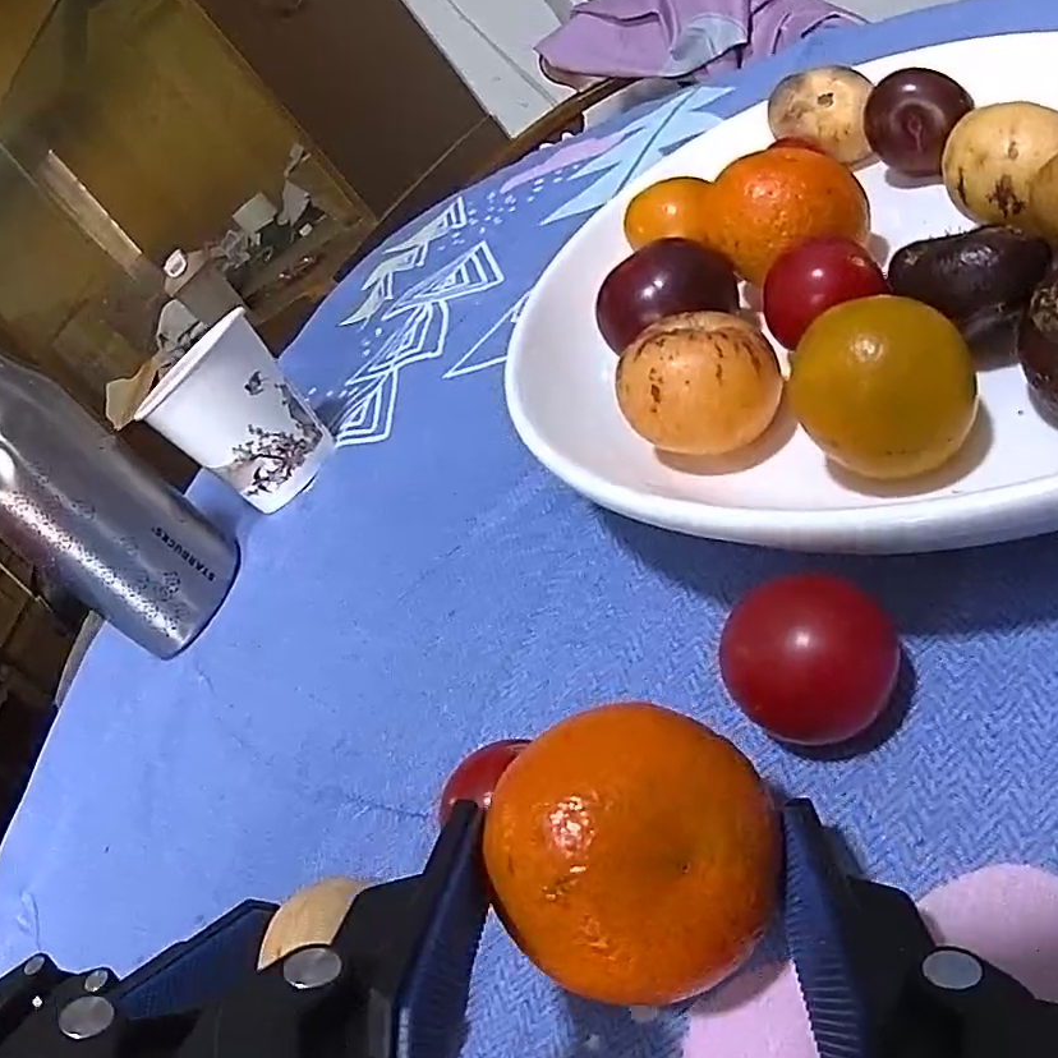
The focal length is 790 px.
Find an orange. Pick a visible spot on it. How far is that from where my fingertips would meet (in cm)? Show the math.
Where the fingertips would meet: pixel (643, 837), depth ~ 12.9 cm
Orange: pixel (631, 852), depth ~ 10.0 cm
Ahead = object depth - fingertip depth = 10.0 - 12.9 = -2.9 cm
Right of the fingertips ~ -0.2 cm
Down from the fingertips ~ -0.6 cm
Total distance = sqrt(ahead**2 + right**2 + down**2) = sqrt((-2.9)**2 + (-0.2)**2 + (-0.6)**2) = 3.0 cm
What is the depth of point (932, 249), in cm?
15.4
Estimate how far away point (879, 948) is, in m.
0.082
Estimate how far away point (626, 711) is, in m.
0.114
